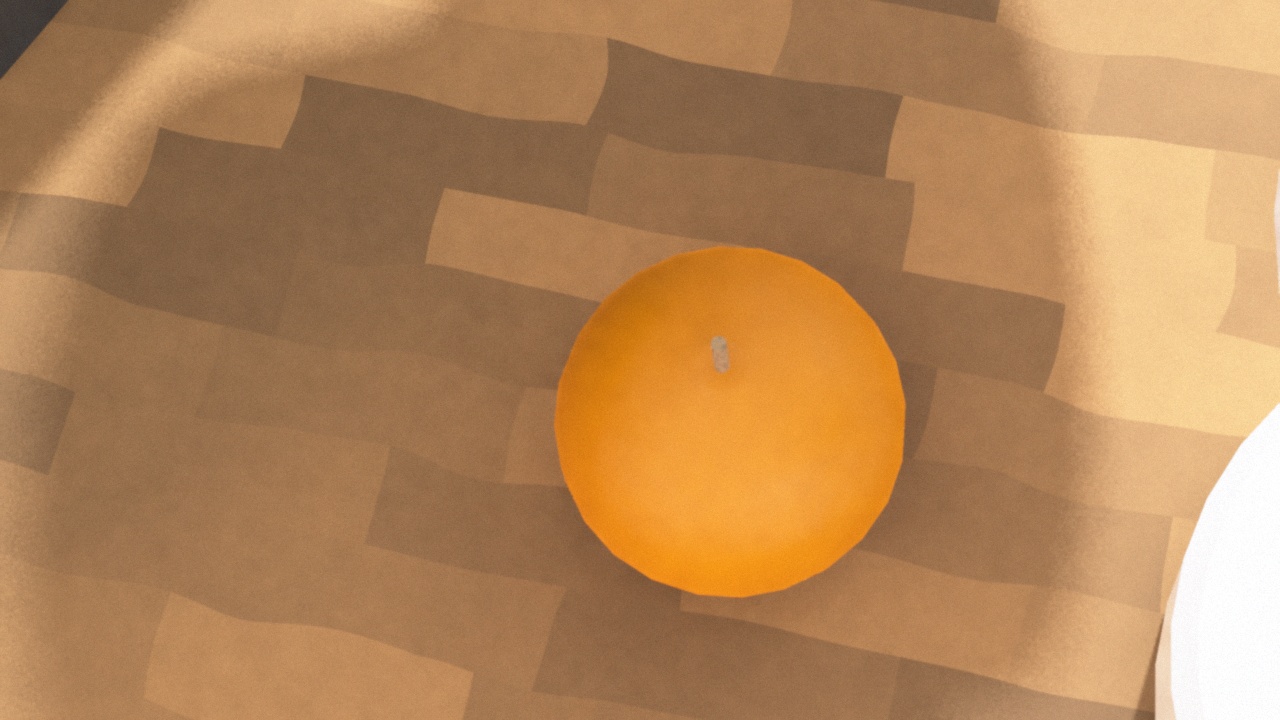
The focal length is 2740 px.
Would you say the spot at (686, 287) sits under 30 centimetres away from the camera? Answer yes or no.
no
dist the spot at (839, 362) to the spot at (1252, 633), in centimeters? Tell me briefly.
Around 8.0 centimetres.
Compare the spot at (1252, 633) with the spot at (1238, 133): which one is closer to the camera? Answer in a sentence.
The spot at (1252, 633) is the nearer one.
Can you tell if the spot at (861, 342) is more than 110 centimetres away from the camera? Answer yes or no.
no
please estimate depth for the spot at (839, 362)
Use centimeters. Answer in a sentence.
The depth is 44.9 centimetres.
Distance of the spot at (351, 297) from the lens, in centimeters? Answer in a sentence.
That's 51.5 centimetres.
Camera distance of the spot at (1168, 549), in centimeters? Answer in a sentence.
That's 48.6 centimetres.
